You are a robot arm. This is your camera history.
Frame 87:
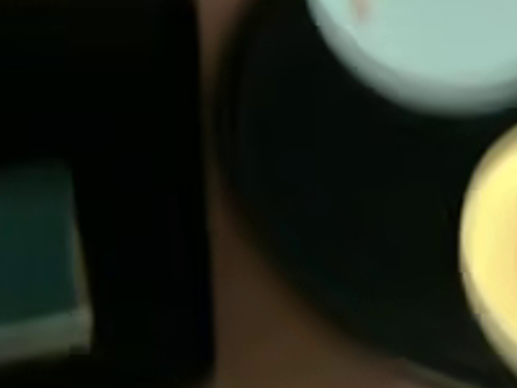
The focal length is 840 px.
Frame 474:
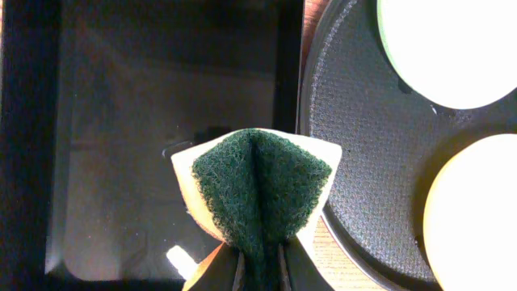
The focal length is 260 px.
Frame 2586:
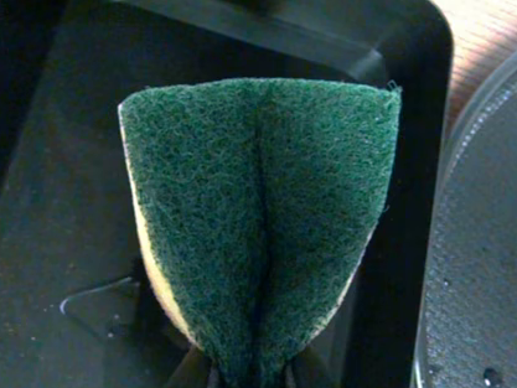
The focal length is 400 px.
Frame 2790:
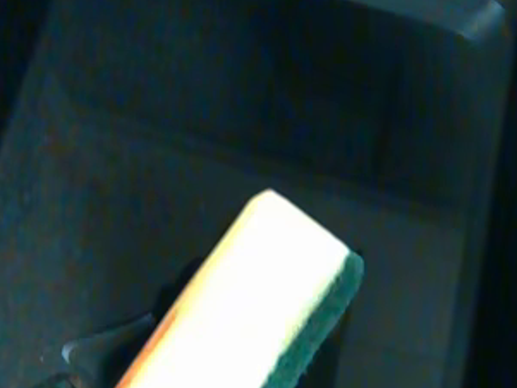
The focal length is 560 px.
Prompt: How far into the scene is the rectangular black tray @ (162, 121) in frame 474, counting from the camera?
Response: I'd estimate 213 mm.

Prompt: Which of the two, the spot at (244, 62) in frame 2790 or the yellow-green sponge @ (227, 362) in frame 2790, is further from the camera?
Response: The spot at (244, 62) in frame 2790 is more distant.

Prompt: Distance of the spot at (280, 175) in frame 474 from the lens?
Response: 82 mm from the camera.

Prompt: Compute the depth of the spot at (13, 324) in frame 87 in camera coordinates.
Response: 461 mm or so.

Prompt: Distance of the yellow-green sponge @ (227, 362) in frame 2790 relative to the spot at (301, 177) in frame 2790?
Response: They're about 83 mm apart.

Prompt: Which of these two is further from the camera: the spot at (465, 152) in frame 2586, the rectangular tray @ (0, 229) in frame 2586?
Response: It's the spot at (465, 152) in frame 2586.

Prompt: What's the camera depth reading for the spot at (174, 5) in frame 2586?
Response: I'd say 206 mm.

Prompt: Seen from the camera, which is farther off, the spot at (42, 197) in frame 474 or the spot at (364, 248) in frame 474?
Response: I'd go with the spot at (364, 248) in frame 474.

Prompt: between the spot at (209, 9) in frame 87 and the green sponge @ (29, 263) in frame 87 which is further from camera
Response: The spot at (209, 9) in frame 87 is further.

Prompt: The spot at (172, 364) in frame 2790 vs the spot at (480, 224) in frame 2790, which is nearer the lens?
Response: The spot at (172, 364) in frame 2790 is the nearer one.

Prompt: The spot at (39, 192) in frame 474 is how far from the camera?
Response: I'd say 189 mm.

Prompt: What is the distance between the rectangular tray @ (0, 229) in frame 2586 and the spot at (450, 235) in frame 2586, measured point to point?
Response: About 216 mm.

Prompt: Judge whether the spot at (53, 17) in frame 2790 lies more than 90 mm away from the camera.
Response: yes

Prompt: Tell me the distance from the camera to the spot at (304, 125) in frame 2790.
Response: Estimated at 201 mm.

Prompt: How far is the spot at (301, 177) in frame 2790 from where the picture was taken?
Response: Estimated at 197 mm.

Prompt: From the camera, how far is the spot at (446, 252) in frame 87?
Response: Close to 493 mm.

